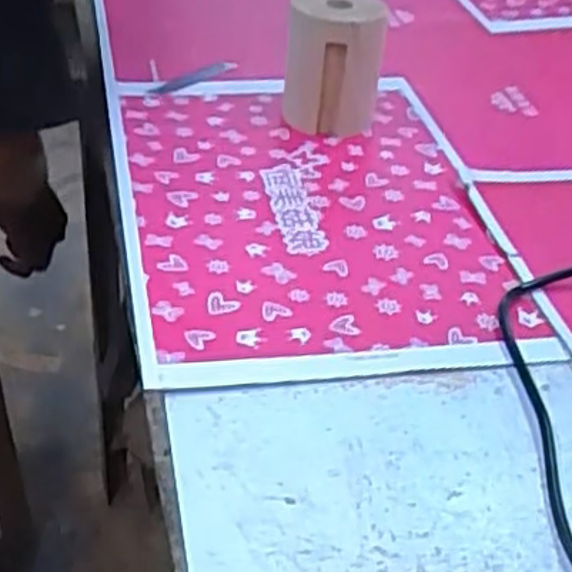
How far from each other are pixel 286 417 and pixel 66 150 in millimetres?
1711

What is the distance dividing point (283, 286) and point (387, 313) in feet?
0.239

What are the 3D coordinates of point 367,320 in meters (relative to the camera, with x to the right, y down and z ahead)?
(0.053, 0.023, 0.593)

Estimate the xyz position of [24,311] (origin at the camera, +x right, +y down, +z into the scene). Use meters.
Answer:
(-0.485, 0.049, 1.693)

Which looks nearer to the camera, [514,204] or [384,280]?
[384,280]

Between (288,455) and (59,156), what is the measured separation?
1748 mm

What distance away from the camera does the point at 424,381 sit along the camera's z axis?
0.550m

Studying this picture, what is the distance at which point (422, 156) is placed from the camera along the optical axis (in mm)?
797

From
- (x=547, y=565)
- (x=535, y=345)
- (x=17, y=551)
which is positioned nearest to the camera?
(x=547, y=565)

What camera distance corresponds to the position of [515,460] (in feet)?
1.640

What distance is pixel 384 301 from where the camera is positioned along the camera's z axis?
0.609 metres

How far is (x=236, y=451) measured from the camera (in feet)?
1.598

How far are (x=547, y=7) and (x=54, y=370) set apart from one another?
1.024 meters

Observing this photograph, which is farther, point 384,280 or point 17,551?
point 17,551

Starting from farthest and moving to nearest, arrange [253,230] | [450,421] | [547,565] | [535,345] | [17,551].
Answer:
[17,551] > [253,230] > [535,345] > [450,421] > [547,565]

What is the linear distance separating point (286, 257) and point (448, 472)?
0.222 meters

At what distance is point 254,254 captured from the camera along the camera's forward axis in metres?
0.650

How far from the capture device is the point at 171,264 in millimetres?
620

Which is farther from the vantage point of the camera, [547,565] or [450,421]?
[450,421]

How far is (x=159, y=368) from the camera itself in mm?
533

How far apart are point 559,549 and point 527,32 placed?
30.97 inches

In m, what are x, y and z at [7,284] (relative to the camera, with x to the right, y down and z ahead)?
(-0.513, -0.002, 1.684)

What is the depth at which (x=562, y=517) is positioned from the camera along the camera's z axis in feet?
1.541
